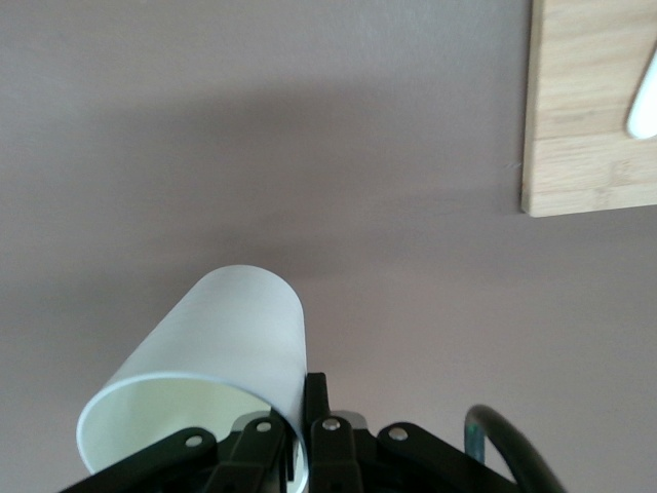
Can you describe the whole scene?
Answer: A white, open-ended cylindrical object like a cup lies at the lower left, against the black, screwed-together parts of a gripper. A light wooden board with a white, rounded object on it is partly visible at the top right. The background is a plain greyish surface with soft shadows, and a dark curved cable or tube shows at the lower right.
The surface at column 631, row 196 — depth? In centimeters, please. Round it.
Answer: 27cm
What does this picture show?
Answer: A black gripper is at a white, hollow cup-like object on a plain greyish surface, with part of a light wooden board in a corner.
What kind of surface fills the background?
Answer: A plain, smooth greyish surface
